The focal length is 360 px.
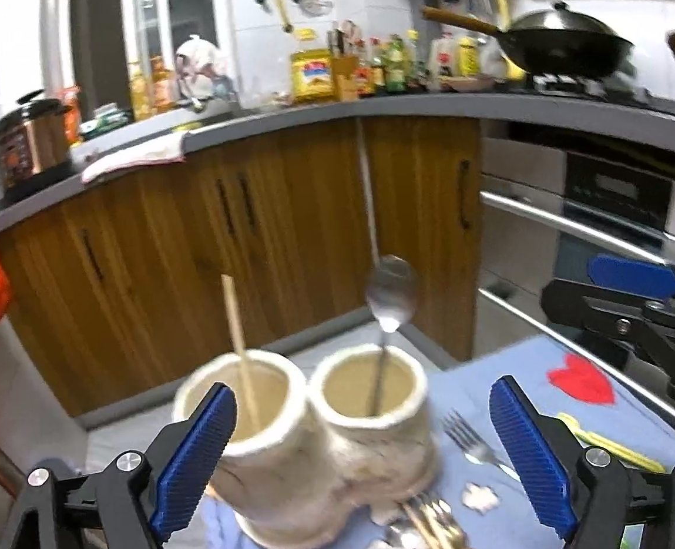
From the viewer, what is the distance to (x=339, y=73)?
1.29m

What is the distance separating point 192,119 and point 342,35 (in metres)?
0.68

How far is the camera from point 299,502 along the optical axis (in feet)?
0.64

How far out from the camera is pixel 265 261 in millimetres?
1073

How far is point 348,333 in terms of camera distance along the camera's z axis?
1.33 m

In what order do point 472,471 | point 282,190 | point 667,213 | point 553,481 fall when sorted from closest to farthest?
point 553,481
point 472,471
point 667,213
point 282,190

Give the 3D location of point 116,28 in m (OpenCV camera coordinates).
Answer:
(-0.996, -1.082, 1.090)

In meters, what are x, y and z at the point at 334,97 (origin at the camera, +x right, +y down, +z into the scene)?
(-0.022, -0.713, 1.337)

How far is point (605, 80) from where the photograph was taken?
656mm

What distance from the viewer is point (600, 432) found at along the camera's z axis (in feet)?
0.88

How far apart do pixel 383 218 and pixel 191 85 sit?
810 mm

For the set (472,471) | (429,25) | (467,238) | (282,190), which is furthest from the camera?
(429,25)

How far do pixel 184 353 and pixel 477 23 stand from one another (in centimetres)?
119.5

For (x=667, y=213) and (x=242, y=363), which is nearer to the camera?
(x=242, y=363)

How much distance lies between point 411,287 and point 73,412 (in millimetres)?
1263

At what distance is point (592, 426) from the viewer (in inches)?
10.87

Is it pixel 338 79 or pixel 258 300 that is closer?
pixel 258 300

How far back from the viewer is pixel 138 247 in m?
0.88

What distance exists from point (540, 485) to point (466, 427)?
0.28 metres

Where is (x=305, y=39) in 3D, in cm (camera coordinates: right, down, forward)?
(-14.7, -94.5, 123.2)

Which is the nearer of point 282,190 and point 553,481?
point 553,481

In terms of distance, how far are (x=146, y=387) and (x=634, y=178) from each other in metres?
1.35

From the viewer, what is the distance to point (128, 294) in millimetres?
912
